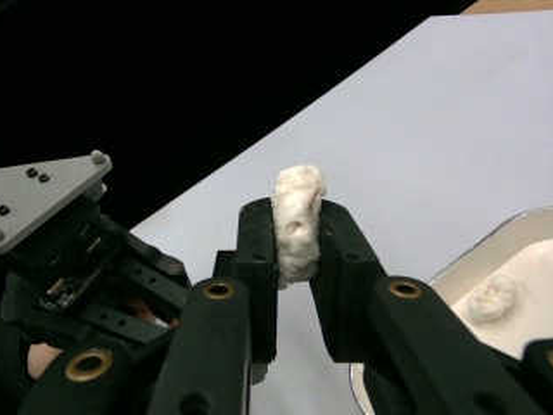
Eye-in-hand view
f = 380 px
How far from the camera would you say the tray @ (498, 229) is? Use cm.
20.7 centimeters
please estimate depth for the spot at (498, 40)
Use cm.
38.6 centimeters
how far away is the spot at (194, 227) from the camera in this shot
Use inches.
16.0 inches
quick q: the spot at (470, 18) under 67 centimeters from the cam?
yes
